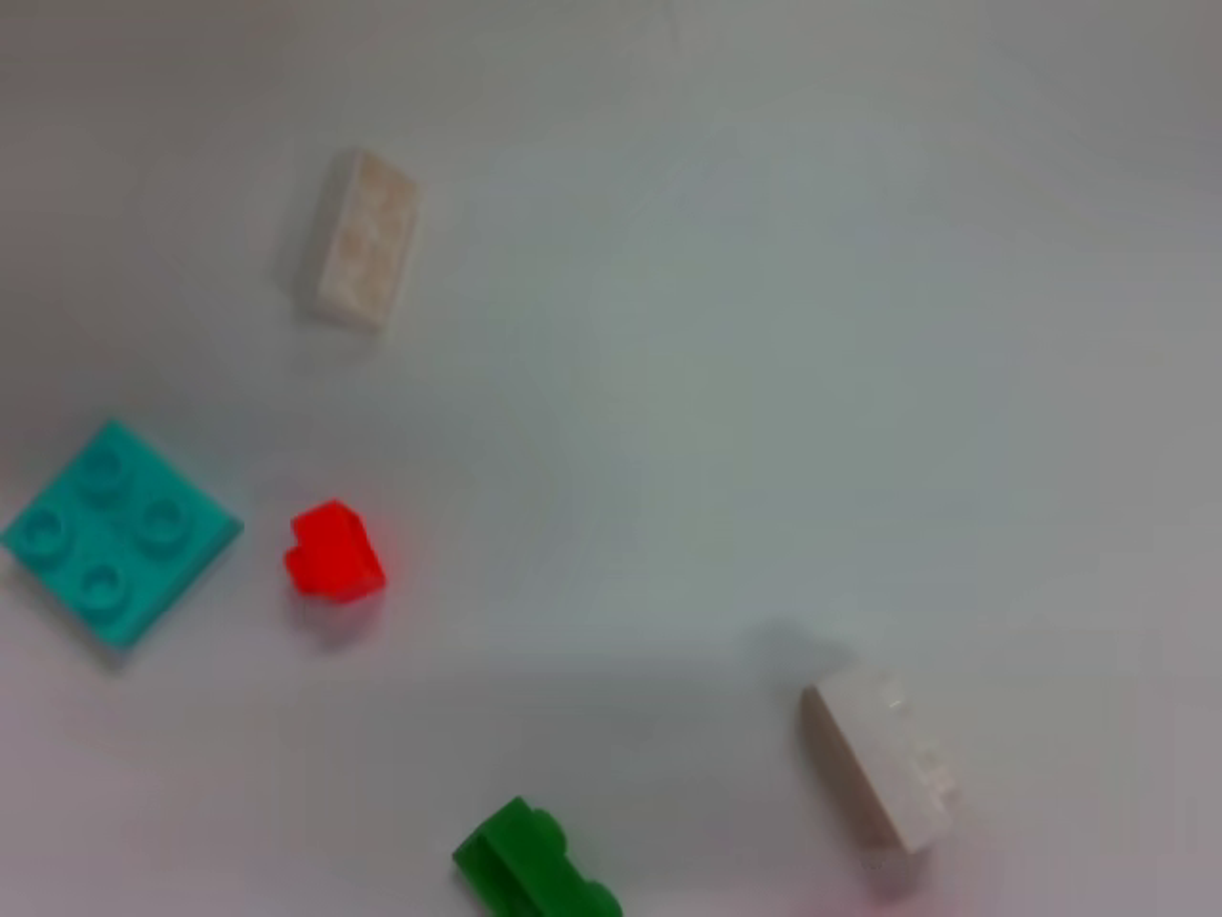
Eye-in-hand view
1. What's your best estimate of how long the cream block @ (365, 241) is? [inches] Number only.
1.3
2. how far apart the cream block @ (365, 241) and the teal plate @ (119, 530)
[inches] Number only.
2.8
